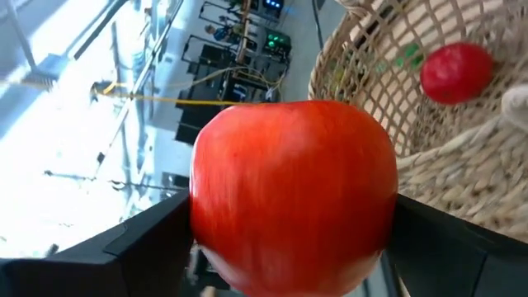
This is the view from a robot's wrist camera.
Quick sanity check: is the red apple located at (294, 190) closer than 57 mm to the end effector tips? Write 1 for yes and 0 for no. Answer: 1
